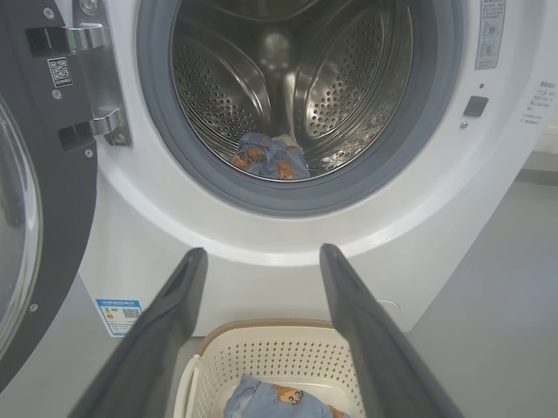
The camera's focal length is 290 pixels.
Point to the washing machine door. Answer in JSON.
Answer:
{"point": [68, 192]}
Work out how far the point at [125, 102] is from the camera's viewpoint. In inches, please. No need to be exact. Answer in JSON.
Answer:
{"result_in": 12}
